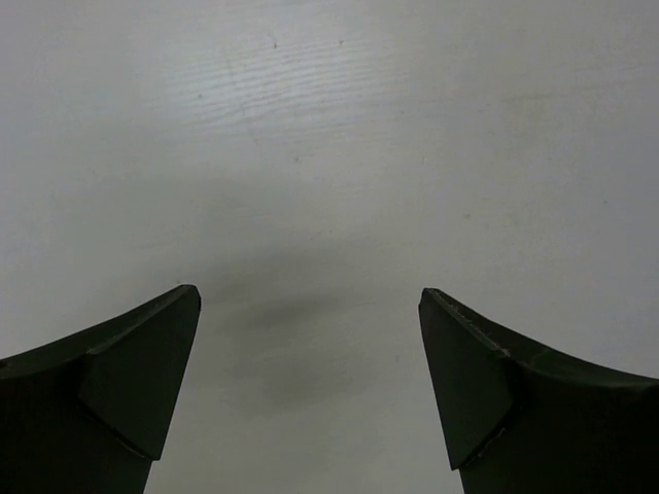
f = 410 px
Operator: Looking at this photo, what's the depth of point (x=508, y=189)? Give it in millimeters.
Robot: approximately 295 mm
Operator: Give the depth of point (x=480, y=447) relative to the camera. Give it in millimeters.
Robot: approximately 92 mm
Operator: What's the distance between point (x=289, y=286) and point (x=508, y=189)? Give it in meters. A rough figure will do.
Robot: approximately 0.17 m
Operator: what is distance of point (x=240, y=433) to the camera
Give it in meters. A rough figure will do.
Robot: approximately 0.30 m
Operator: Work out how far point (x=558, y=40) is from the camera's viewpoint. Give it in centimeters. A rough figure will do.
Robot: approximately 28 cm
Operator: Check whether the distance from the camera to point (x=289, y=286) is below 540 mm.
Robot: yes
